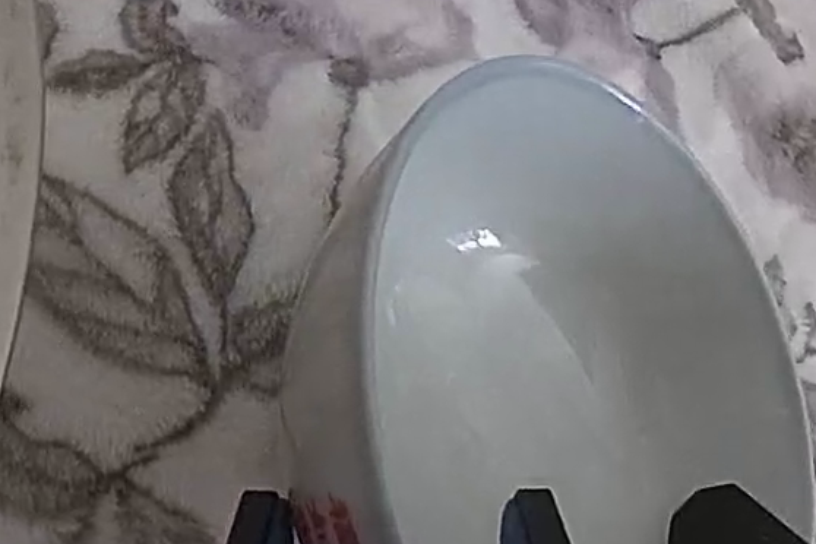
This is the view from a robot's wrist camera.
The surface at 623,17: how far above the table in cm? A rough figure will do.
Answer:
0 cm
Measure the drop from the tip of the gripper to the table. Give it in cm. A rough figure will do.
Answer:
3 cm
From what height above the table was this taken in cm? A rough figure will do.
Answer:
16 cm
